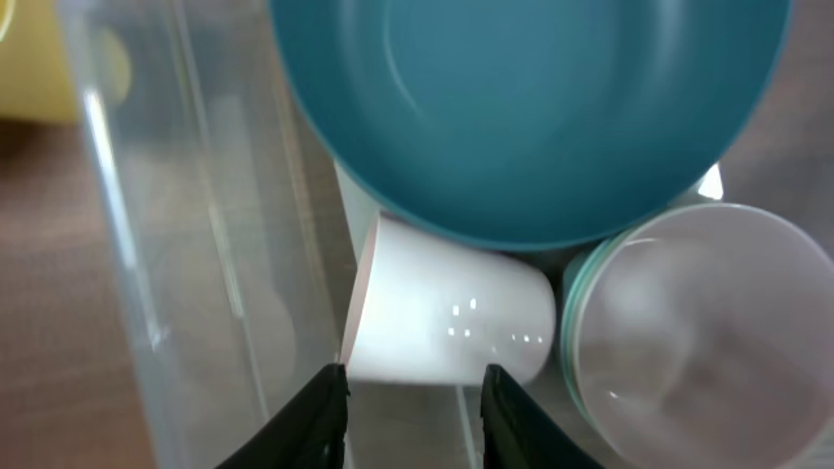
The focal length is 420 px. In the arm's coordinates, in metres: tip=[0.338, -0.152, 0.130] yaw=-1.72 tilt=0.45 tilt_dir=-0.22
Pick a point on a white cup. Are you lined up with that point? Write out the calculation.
White cup: at (452, 312)
Going straight down, the gripper lands at: (409, 324)
Gap right in the picture ~ 0.017 m
Gap up in the picture ~ 0.004 m
Picture right, in the arm's axes = (cos(yaw), sin(yaw)) = (cos(-1.72), sin(-1.72)) = (-0.149, -0.989)
Picture up, in the arm's axes = (-sin(yaw), cos(yaw)) = (0.989, -0.149)
Move = gap right * picture right + gap up * picture up = 0.017 * (-0.149, -0.989) + 0.004 * (0.989, -0.149) = (0.001, -0.017) m
Goal = tip + move = (0.338, -0.152) + (0.001, -0.017) = (0.339, -0.169) m
Distance to move = sqrt(0.001**2 + (-0.017)**2) = 0.017 m
Lined up (within 0.02 m)? 0.017 < 0.02, so yes
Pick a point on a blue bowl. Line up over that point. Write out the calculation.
Blue bowl: at (525, 117)
Going straight down, the gripper lands at: (409, 324)
Gap right in the picture ~ 0.060 m
Gap up in the picture ~ 0.094 m
Picture right, in the arm's axes = (cos(yaw), sin(yaw)) = (cos(-1.72), sin(-1.72)) = (-0.149, -0.989)
Picture up, in the arm's axes = (-sin(yaw), cos(yaw)) = (0.989, -0.149)
Move = gap right * picture right + gap up * picture up = 0.060 * (-0.149, -0.989) + 0.094 * (0.989, -0.149) = (0.084, -0.073) m
Goal = tip + move = (0.338, -0.152) + (0.084, -0.073) = (0.422, -0.225) m
Distance to move = sqrt(0.084**2 + (-0.073)**2) = 0.111 m
Lined up already (within 0.02 m)? 0.111 >= 0.02, so no
